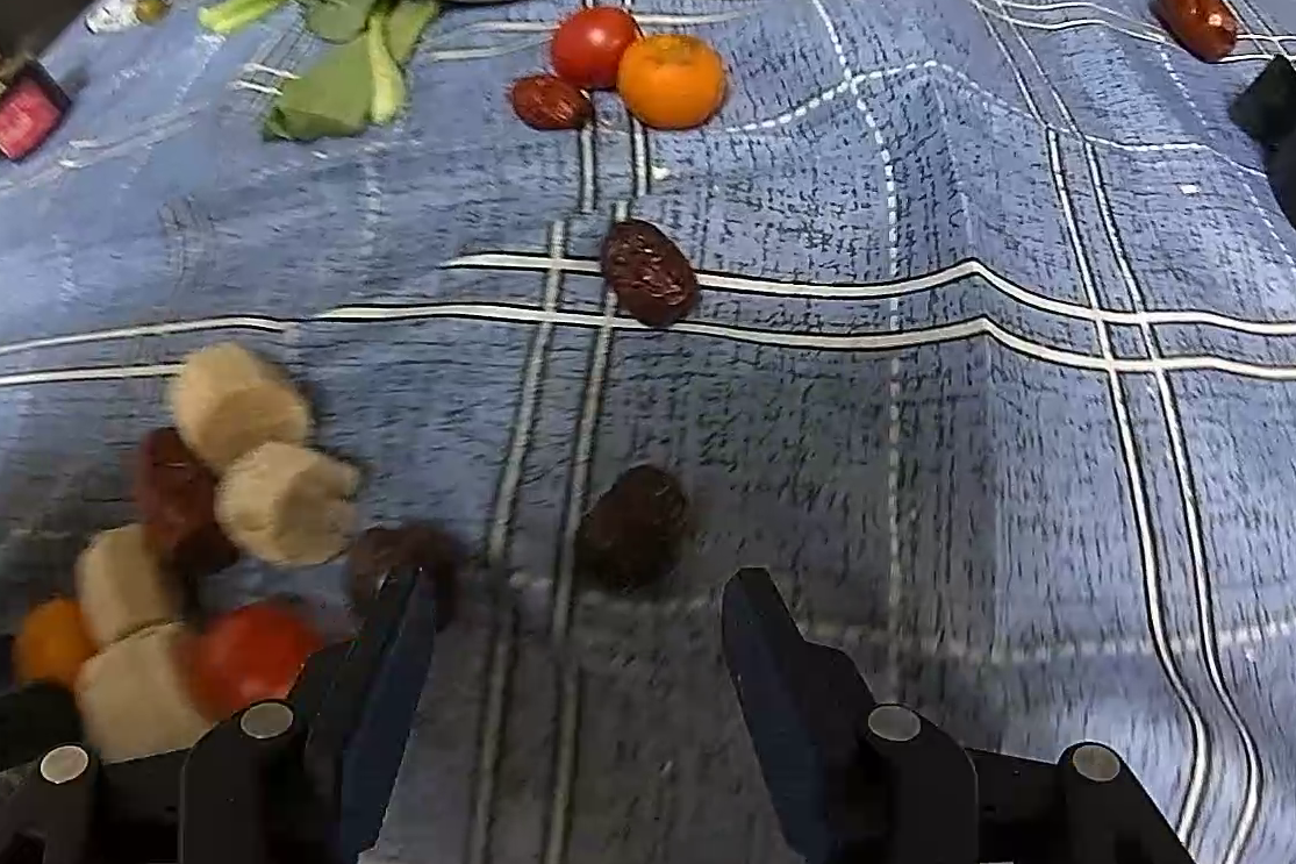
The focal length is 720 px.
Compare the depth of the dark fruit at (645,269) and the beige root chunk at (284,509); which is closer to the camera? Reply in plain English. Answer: When the dark fruit at (645,269) and the beige root chunk at (284,509) are compared by distance to the camera, the closer is the beige root chunk.
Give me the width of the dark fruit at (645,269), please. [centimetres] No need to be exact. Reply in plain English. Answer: The breadth of the dark fruit at (645,269) is about 2 centimetres.
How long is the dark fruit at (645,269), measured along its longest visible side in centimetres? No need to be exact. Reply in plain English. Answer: Measured end to end, the dark fruit at (645,269) is approximately 3 centimetres.
